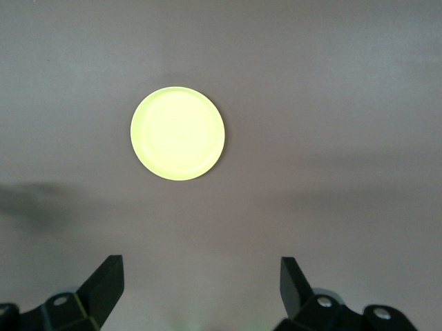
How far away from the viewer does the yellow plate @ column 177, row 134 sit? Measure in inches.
21.1 in
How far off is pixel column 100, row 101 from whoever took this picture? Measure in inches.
20.8 in
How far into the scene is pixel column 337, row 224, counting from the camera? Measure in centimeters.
57.4 cm
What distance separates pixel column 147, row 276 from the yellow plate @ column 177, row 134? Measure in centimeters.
33.8 cm
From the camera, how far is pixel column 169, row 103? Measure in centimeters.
52.0 cm
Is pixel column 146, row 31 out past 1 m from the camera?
No
